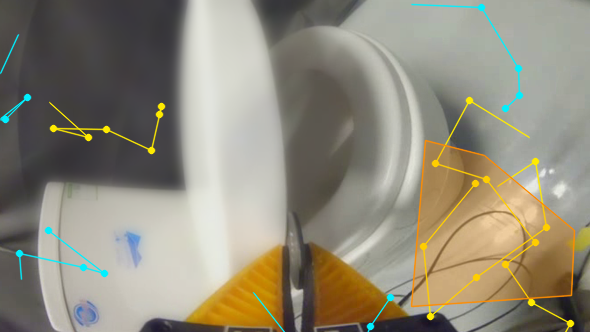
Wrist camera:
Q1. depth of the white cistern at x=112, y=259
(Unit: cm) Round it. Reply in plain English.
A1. About 40cm.

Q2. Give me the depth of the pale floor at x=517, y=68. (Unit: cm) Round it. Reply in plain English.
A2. Close to 42cm.

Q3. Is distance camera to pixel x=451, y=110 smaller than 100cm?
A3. Yes

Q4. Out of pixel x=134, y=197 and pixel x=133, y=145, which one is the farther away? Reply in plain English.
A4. Pixel x=133, y=145 is further away.

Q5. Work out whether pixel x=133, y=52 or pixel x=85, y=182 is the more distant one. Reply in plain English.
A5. Probably pixel x=85, y=182.

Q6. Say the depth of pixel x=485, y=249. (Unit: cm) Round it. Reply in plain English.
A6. Maybe 46cm.

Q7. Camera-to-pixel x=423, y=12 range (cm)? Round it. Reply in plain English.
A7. That's 60cm.

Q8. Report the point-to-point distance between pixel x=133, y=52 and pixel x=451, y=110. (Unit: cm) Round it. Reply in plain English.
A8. I'd say 94cm.

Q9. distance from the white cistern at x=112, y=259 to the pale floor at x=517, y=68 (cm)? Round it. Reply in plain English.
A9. Roughly 89cm in a straight line.

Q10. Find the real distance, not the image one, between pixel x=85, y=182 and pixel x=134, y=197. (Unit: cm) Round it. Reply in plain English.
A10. Roughly 67cm in a straight line.

